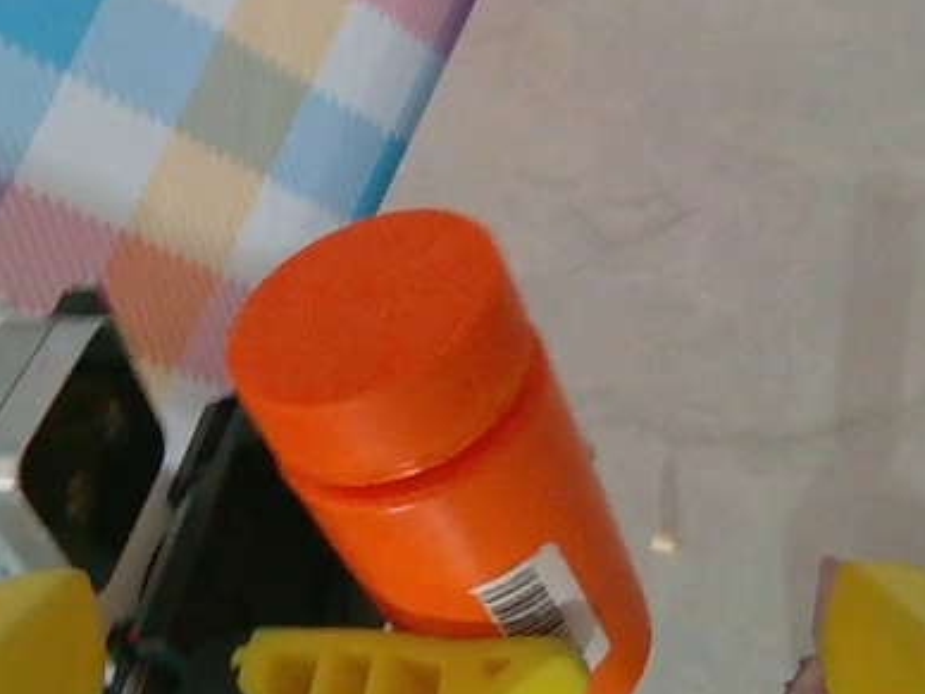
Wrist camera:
Q1. the depth at the orange cap in millimeters? Roughly is fine.
A1. 145

Q2. Please work out how wide the orange cap is. Give it in millimeters. Roughly is fine.
A2. 46

